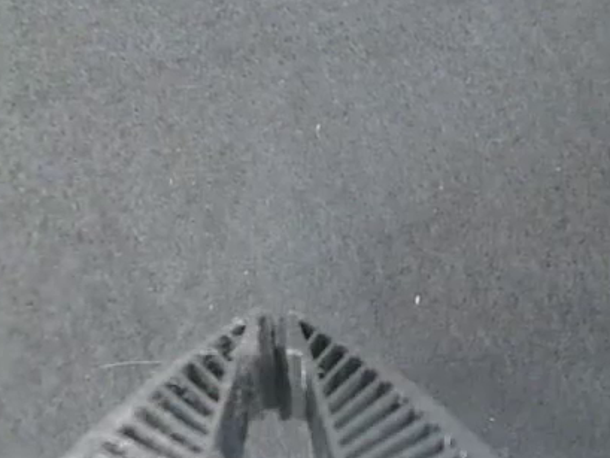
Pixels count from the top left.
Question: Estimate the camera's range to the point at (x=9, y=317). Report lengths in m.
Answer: 0.169 metres.

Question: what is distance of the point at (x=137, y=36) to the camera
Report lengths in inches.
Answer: 6.9 inches.

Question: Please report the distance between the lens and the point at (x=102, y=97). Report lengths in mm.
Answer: 175 millimetres.

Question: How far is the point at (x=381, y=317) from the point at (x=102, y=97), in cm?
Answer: 8.9 centimetres.

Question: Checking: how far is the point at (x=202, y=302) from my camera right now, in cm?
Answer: 16.3 centimetres.

